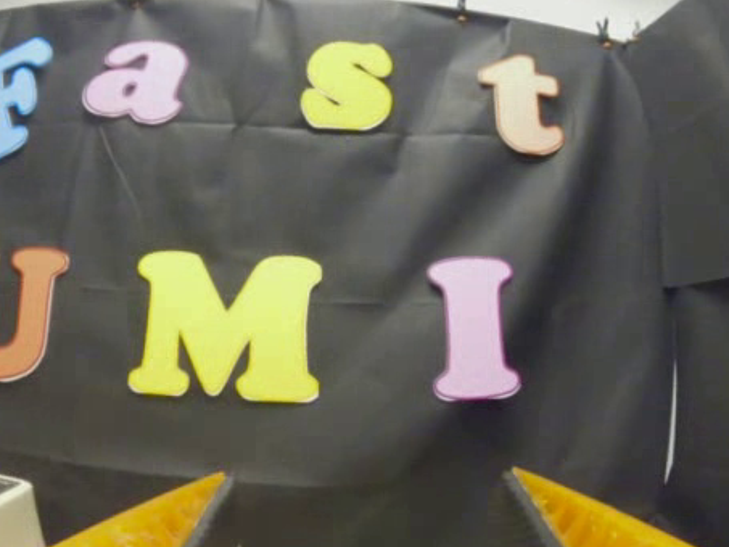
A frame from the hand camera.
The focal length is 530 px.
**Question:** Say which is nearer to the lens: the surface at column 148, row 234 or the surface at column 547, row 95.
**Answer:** the surface at column 148, row 234

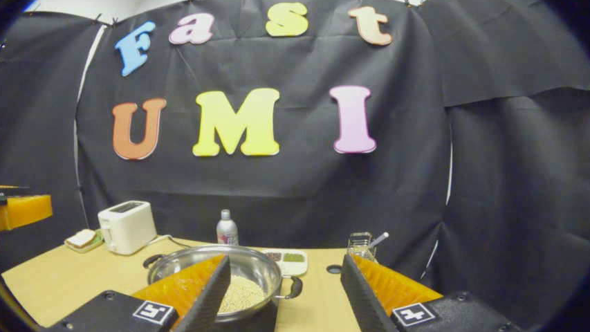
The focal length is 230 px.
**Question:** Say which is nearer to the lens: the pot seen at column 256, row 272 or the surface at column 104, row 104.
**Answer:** the pot seen at column 256, row 272

